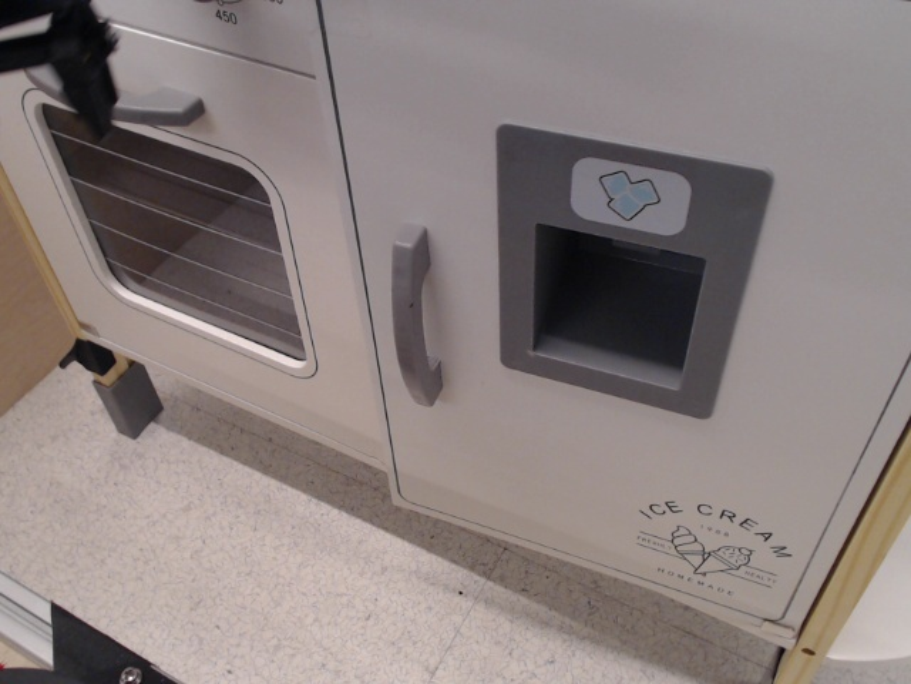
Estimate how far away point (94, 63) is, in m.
0.352
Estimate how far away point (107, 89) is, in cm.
38.2
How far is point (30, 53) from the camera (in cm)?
34.6
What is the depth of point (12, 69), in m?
0.352
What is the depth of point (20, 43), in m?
0.347
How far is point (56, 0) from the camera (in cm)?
32.9
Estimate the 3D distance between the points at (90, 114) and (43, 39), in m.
0.033
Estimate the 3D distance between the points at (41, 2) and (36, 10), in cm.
0.5
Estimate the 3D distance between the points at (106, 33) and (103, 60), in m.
0.018
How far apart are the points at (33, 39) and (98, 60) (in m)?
0.025
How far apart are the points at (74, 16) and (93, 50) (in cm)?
1.4
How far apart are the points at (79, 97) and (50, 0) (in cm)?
4.0
